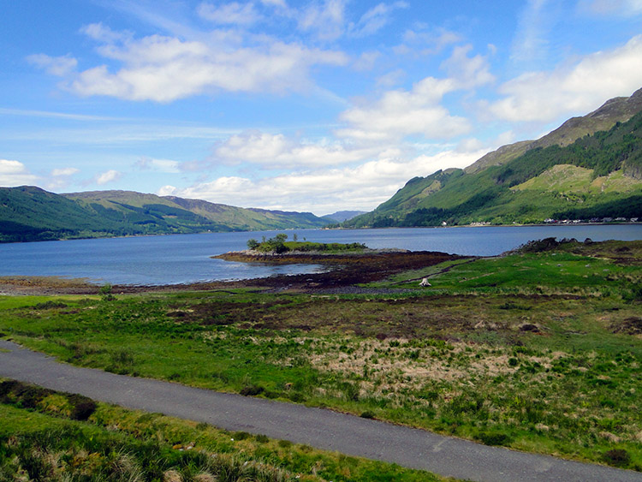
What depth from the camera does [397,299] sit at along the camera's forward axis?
58719 millimetres

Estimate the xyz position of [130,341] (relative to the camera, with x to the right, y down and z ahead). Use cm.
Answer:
(-1762, 926, 3362)

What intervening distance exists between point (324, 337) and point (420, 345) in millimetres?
9267

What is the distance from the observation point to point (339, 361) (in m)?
27.6

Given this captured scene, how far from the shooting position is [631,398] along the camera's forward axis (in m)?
19.5

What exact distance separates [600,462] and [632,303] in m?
38.9

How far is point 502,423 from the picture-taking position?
55.9ft

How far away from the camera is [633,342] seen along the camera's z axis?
29.9 meters

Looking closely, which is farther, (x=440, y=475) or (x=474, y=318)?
(x=474, y=318)

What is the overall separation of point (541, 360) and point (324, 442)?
1935 cm

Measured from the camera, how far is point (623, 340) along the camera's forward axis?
101 ft

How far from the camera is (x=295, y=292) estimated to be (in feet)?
248

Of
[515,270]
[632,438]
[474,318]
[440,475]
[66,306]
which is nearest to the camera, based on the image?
[440,475]

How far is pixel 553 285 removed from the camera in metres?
58.2

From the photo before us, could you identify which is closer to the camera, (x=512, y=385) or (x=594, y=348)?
(x=512, y=385)

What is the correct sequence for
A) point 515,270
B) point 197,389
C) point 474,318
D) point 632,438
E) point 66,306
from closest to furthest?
point 632,438 < point 197,389 < point 474,318 < point 66,306 < point 515,270

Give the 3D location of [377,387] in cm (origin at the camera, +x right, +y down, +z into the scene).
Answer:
(338, 883, 2192)

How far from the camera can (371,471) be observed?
42.9 ft

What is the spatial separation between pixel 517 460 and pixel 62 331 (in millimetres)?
40312

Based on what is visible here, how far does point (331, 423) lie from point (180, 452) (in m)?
6.75

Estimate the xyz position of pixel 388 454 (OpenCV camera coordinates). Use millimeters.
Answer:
(2660, 8438, 14391)

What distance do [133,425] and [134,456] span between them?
430 cm

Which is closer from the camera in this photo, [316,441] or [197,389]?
[316,441]
